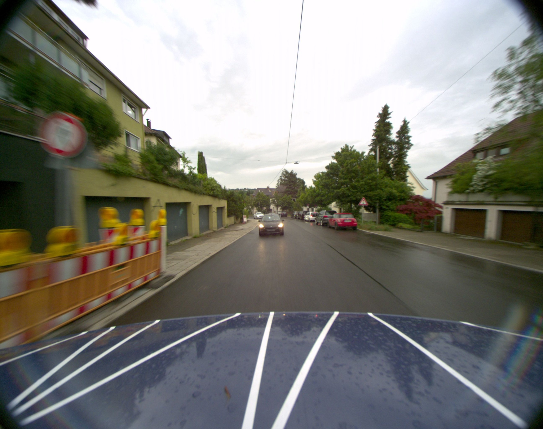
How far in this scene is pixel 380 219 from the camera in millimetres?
20704

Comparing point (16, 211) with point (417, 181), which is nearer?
point (16, 211)

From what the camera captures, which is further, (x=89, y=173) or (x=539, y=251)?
(x=539, y=251)

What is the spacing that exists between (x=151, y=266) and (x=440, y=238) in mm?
15964

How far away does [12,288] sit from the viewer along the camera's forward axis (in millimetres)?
1960

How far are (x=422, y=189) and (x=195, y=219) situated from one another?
3482 cm

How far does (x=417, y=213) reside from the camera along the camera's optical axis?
1815cm

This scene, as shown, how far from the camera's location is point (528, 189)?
979 cm

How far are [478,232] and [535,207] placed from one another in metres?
5.09

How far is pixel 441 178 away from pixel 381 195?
29.3ft

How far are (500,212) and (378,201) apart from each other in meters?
8.74

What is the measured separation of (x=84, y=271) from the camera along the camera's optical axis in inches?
105

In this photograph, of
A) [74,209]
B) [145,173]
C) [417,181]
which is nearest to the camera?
[74,209]

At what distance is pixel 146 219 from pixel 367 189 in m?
17.5

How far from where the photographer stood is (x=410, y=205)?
18725 mm

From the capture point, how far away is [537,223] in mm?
9730

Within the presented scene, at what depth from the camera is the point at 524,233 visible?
10.2 m

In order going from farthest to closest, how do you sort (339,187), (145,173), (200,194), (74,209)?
1. (339,187)
2. (200,194)
3. (145,173)
4. (74,209)

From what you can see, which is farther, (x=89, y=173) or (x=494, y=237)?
(x=494, y=237)

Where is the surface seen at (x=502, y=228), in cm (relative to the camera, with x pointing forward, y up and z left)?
(1125, -68, -1357)

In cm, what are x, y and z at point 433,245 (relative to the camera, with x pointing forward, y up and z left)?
(909, -137, -765)

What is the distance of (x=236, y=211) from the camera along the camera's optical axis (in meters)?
20.7

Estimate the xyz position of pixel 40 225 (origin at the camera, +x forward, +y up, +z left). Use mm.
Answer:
(4027, -197, 4911)
